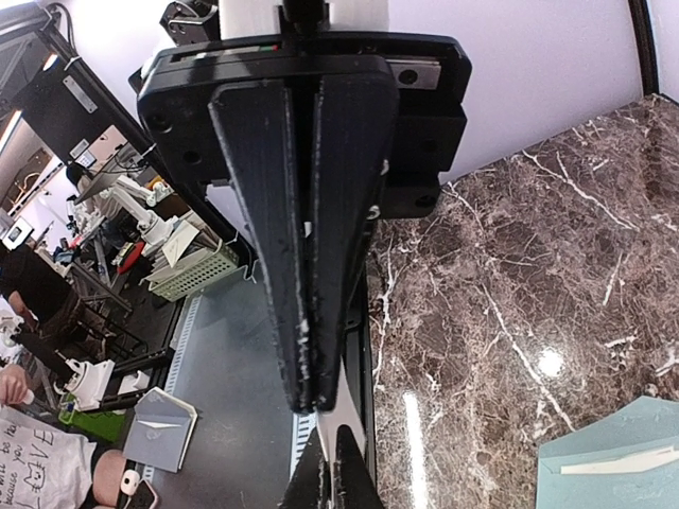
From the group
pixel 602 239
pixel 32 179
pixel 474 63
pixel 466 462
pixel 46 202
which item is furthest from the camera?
pixel 32 179

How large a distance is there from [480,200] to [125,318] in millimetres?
3382

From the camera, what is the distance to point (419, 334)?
48.3 centimetres

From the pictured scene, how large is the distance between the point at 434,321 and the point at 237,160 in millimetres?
454

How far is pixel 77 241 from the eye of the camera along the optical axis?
3.021 meters

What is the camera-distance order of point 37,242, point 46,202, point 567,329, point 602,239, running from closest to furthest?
point 567,329 → point 602,239 → point 37,242 → point 46,202

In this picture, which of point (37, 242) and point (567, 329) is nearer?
point (567, 329)

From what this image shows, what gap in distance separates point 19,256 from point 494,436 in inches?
107.76

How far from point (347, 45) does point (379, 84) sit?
0.086ft

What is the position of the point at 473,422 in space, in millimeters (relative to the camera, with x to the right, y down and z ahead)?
(163, 189, 360)

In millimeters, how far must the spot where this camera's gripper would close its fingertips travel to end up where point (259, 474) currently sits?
463

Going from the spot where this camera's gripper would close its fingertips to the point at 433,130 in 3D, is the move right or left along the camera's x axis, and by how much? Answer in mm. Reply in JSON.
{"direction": "right", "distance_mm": 34}

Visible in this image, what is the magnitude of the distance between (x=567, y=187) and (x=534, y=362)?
0.304m

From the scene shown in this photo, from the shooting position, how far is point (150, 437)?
620 mm

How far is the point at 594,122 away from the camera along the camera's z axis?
53.9 cm

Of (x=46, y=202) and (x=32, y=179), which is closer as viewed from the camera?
(x=46, y=202)

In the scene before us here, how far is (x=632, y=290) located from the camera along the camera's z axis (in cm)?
33.6

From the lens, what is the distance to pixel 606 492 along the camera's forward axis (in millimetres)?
224

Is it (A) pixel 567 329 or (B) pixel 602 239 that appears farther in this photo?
(B) pixel 602 239

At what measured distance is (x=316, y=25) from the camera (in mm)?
96

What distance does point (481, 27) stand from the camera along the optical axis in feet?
1.639

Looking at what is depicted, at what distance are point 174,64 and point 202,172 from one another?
36 mm

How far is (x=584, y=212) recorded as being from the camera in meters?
0.446

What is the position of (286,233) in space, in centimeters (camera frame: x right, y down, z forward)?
(-0.9, -0.4, 7.5)

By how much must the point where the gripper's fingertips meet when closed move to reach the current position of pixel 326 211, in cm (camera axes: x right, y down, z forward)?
(-0.1, -6.1, -1.7)

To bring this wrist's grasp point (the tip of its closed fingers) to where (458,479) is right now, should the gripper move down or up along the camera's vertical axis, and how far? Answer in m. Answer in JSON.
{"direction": "down", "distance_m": 0.189}

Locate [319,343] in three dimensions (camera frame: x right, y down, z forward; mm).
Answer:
(-2, 18, 73)
